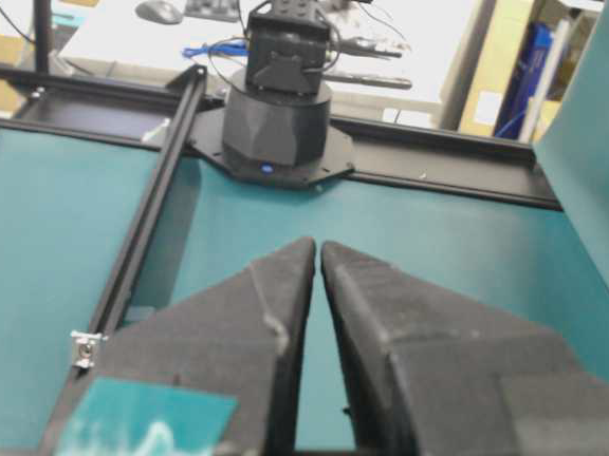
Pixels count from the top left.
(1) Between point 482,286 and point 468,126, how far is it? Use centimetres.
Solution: 177.2 centimetres
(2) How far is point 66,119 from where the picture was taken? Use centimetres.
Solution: 86.7 centimetres
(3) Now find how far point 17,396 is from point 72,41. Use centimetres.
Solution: 103.7 centimetres
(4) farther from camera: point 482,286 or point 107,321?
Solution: Point 482,286
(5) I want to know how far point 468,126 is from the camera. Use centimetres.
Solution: 235.0 centimetres
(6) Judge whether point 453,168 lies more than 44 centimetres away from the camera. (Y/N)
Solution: Y
